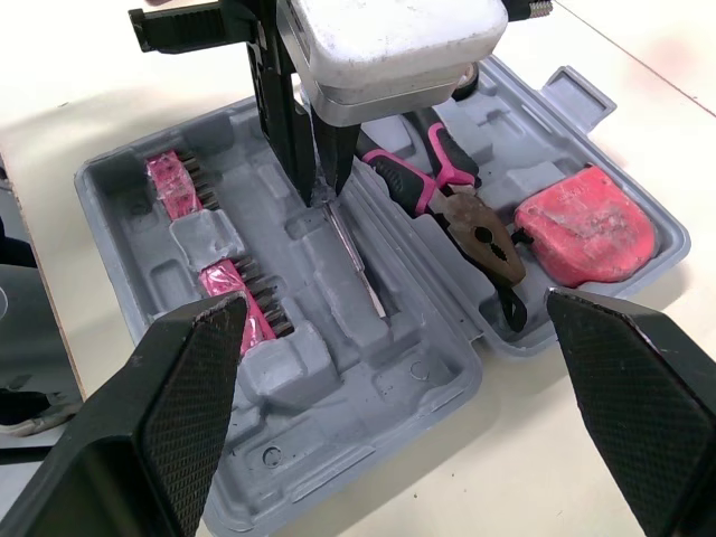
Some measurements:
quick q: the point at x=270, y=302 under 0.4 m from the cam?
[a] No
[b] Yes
[b] Yes
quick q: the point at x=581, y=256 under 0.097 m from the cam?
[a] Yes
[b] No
[b] No
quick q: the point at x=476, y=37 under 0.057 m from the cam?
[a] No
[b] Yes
[a] No
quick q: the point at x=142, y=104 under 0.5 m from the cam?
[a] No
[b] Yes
[b] Yes
